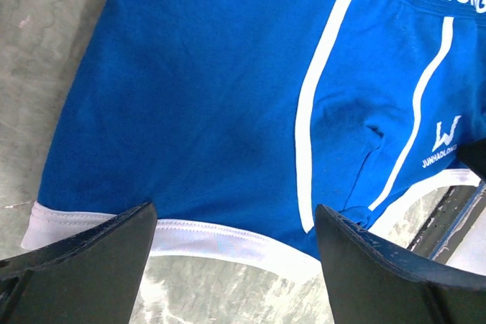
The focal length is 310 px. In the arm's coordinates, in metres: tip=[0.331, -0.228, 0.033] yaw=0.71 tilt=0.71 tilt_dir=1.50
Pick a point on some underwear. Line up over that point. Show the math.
Underwear: pixel (257, 109)
Spot straight below the gripper: (216, 196)
Gap right in the picture ≈ 0.026 m
Gap up in the picture ≈ 0.042 m
Picture right, in the arm's axes = (cos(yaw), sin(yaw)) = (cos(0.71), sin(0.71)) = (0.758, 0.652)
Picture up, in the arm's axes = (-sin(yaw), cos(yaw)) = (-0.652, 0.758)
Move = gap right * picture right + gap up * picture up = 0.026 * (0.758, 0.652) + 0.042 * (-0.652, 0.758) = (-0.008, 0.049) m
Goal = tip + move = (0.331, -0.228) + (-0.008, 0.049) = (0.323, -0.179) m
Length of the move = sqrt((-0.008)^2 + 0.049^2) = 0.050 m
Already lined up (within 0.02 m)? 0.050 >= 0.02, so no
